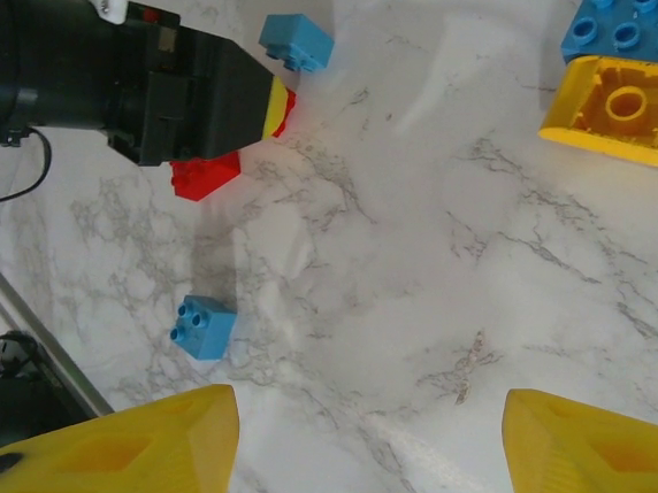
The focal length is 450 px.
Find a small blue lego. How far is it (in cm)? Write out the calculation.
Pixel: (292, 39)
Edge pixels: (266, 22), (327, 63)
Span in pixels = √((327 - 266)² + (63 - 22)²) = 73 px
Real span ≈ 4.4 cm
Depth = focal length · real span / span in pixels = 450 · 4.4 / 73 = 27.1 cm
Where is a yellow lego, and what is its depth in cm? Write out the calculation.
Pixel: (650, 114)
Edge pixels: (627, 159), (651, 63)
Span in pixels = √((651 - 627)² + (159 - 63)²) = 99 px
Real span ≈ 3.5 cm
Depth = focal length · real span / span in pixels = 450 · 3.5 / 99 = 15.9 cm
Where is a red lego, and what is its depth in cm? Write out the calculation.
Pixel: (198, 177)
Edge pixels: (173, 183), (240, 172)
Span in pixels = √((240 - 173)² + (183 - 172)²) = 68 px
Real span ≈ 4.9 cm
Depth = focal length · real span / span in pixels = 450 · 4.9 / 68 = 32.4 cm
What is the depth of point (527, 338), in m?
0.19
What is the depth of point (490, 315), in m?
0.20
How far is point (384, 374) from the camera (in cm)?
22.7
